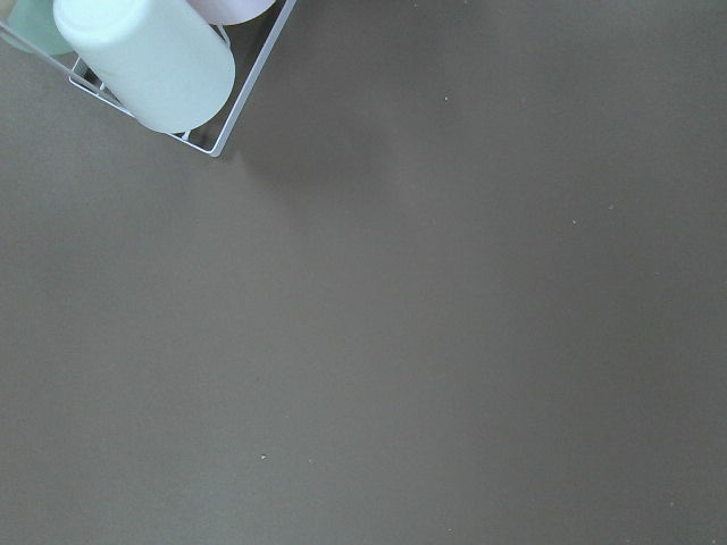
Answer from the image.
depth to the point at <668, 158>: 40.9 centimetres
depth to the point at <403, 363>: 42.0 centimetres
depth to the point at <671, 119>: 40.9 centimetres
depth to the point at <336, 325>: 42.3 centimetres
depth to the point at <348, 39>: 42.1 centimetres
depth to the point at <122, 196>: 43.1 centimetres
